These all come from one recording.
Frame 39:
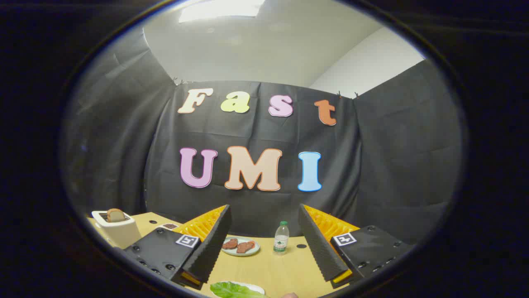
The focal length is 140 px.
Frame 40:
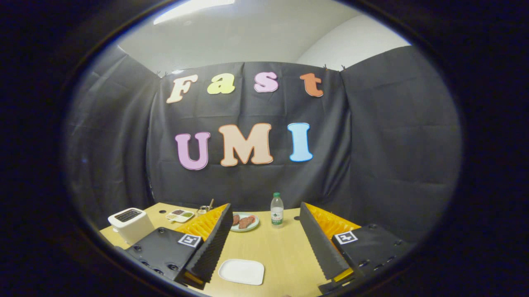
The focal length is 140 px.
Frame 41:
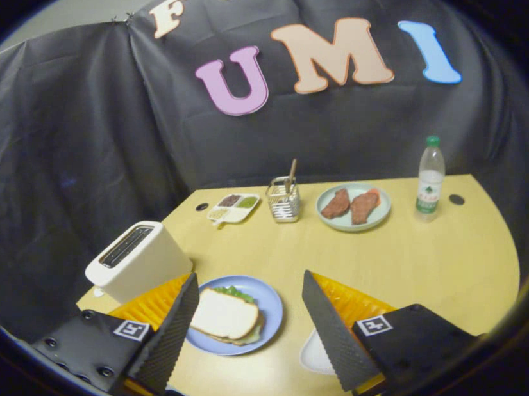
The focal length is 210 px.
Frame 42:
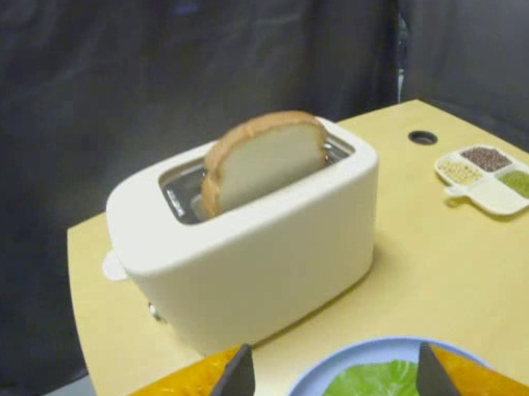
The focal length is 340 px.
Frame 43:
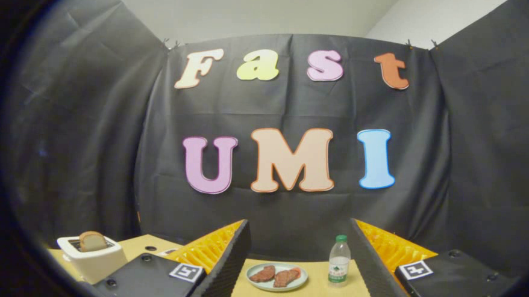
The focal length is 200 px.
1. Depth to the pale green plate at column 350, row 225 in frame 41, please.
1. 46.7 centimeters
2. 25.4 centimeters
1
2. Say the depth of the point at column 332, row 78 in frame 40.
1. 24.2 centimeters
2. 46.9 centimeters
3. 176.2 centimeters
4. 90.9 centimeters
4
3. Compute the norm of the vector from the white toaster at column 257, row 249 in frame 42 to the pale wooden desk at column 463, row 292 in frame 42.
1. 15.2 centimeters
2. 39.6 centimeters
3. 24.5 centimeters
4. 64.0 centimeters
3
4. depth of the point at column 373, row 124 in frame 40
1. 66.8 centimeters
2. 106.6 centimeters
1
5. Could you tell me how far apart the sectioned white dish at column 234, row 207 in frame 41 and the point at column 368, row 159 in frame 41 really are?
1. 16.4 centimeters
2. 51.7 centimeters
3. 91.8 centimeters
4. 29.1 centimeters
2
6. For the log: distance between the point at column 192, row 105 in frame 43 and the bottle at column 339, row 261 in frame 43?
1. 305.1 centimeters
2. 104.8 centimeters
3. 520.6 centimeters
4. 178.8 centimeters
2
